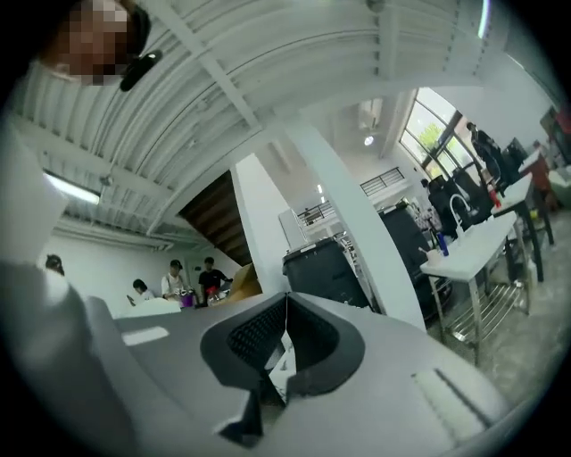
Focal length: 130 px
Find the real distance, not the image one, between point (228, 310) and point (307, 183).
about 6.32 m
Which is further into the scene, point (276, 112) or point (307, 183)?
point (307, 183)
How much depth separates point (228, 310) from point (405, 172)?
about 4.64 m
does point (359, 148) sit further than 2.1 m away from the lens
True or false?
true
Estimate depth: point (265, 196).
about 2.20 m
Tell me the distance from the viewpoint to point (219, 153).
about 1.40 m
